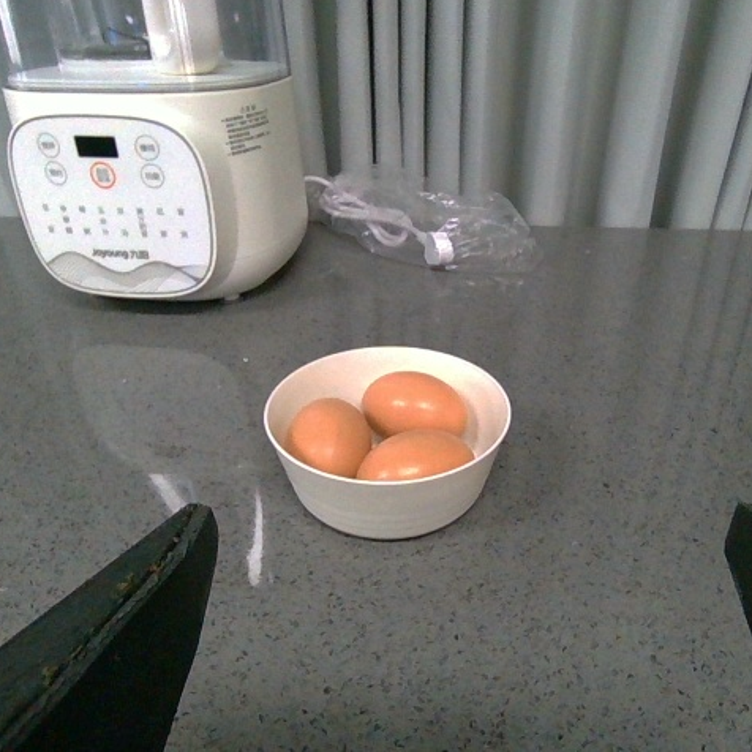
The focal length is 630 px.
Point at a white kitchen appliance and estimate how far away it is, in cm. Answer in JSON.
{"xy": [152, 144], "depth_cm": 42.3}
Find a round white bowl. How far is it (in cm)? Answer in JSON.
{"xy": [360, 507], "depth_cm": 27.2}
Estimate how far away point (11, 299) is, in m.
0.521
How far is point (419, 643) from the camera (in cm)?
24.6
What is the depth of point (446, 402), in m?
0.320
